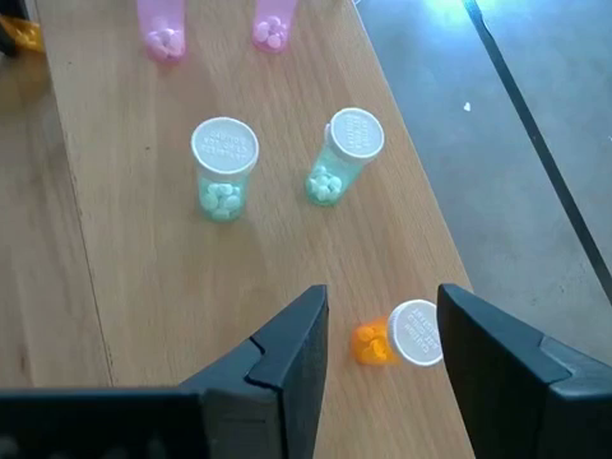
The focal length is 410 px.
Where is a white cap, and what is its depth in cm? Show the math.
Location: (413, 337)
Edge pixels: (408, 301), (418, 364)
Apparent size = sqrt((418 - 408)^2 + (364 - 301)^2) = 64 px
Actual size ≈ 2.5 cm
Distance from the camera = focal length * actual size / apparent size = 410 * 2.5 / 64 = 16.0 cm
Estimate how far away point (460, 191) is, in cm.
154.1
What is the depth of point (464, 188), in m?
1.554
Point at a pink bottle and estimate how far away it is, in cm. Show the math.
Location: (165, 46)
Edge pixels: (142, 31), (184, 31)
Apparent size = 184 - 142 = 42 px
Actual size ≈ 2.2 cm
Distance from the camera = focal length * actual size / apparent size = 410 * 2.2 / 42 = 21.5 cm
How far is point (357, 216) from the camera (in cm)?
24.4
